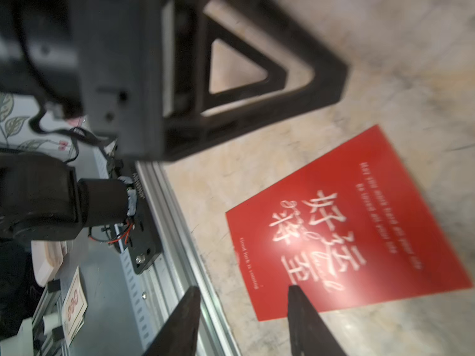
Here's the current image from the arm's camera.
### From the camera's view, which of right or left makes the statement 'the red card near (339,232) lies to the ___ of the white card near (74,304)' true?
right

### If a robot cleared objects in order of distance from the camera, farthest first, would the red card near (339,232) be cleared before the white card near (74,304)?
no

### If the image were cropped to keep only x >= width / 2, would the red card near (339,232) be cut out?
no

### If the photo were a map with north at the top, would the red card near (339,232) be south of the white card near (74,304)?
no

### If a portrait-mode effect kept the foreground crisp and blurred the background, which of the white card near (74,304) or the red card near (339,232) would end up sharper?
the red card

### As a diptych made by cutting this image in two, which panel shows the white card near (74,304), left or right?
left

